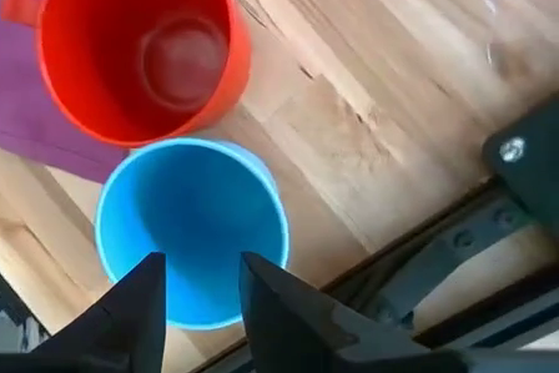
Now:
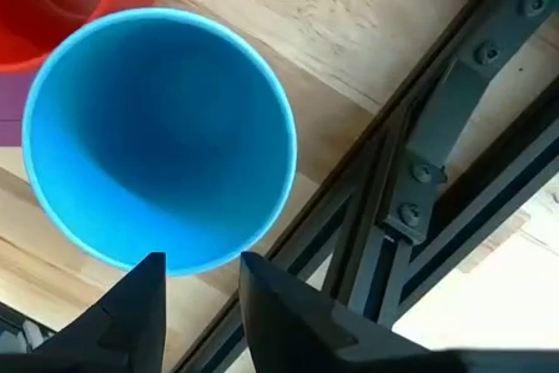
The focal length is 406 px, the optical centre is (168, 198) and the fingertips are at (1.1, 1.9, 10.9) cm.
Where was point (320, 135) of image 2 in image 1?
[319, 255]
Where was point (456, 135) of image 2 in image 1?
[422, 295]
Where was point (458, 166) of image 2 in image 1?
[428, 320]
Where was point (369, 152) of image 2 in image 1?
[354, 284]
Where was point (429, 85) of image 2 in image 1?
[413, 249]
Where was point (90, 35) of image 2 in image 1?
[174, 145]
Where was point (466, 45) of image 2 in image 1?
[449, 229]
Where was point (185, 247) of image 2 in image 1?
[184, 303]
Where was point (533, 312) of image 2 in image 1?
out of view
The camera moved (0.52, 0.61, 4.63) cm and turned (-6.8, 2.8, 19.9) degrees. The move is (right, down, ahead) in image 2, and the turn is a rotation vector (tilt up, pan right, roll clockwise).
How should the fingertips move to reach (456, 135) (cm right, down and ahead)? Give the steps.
Same point in image 1: (422, 295)
Lens distortion: small
Without the rotation = (422, 295) rotated by (6.8, -2.8, -19.9) degrees = (402, 159)
Shift in x = 402 - 456 = -54 px
Pixels from centre = 402 - 168 = 234 px
Depth = (focal length · move right - pixels from centre · move ahead) / shift = (406 · 0.52 - 234 · 4.63) / (-54) = (211.12 - 1083.42) / (-54) = -872.3 / (-54) = 16.2 cm
Right of the camera ≈ 11.7 cm
Down from the camera ≈ -2.5 cm
Offset = (right, down, depth) - fingertips = (11.7, -2.5, 16.2) - (1.1, 1.9, 10.9) = (10.6, -4.4, 5.3) cm
Between the fingers? no
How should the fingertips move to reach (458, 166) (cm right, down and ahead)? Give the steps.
Same point in image 1: (428, 320)
Lens distortion: small
Without the rotation = (428, 320) rotated by (6.8, -2.8, -19.9) degrees = (414, 180)
Shift in x = 414 - 458 = -44 px
Pixels from centre = 414 - 168 = 246 px
Depth = (focal length · move right - pixels from centre · move ahead) / shift = (406 · 0.52 - 246 · 4.63) / (-44) = (211.12 - 1138.98) / (-44) = -927.86 / (-44) = 21.1 cm
Right of the camera ≈ 15.3 cm
Down from the camera ≈ -1.7 cm
Offset = (right, down, depth) - fingertips = (15.3, -1.7, 21.1) - (1.1, 1.9, 10.9) = (14.2, -3.6, 10.2) cm
Between the fingers? no
